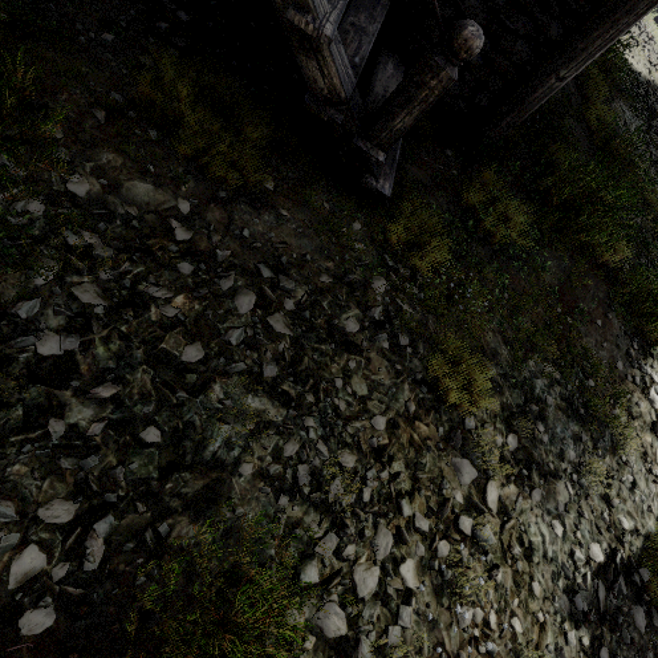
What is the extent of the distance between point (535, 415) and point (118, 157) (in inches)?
194

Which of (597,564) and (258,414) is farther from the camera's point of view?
(597,564)

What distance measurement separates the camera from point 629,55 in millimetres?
12058

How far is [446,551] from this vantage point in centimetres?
362

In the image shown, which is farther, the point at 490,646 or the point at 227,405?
the point at 490,646

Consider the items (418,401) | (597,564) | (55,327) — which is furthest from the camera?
(597,564)

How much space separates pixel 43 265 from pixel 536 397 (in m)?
5.00

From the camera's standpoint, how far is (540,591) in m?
4.04

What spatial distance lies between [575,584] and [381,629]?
8.09 feet

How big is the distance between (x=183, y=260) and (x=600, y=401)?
522cm

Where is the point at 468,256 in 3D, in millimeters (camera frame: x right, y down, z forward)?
(1796, -934, 5226)

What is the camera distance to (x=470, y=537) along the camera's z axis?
12.5 feet

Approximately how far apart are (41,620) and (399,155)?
5246mm

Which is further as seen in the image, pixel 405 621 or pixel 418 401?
pixel 418 401

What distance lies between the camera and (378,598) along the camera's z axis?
3209 mm

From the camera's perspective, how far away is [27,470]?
2.45 m

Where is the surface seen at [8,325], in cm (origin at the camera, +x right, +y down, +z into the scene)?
(-183, -3, 261)

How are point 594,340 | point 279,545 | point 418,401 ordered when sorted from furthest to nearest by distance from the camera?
1. point 594,340
2. point 418,401
3. point 279,545

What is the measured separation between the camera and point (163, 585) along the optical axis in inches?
102

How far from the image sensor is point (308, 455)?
10.8ft

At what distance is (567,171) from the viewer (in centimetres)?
615

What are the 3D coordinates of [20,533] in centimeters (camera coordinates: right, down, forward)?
(-154, 102, 236)

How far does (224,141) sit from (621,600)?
20.5ft
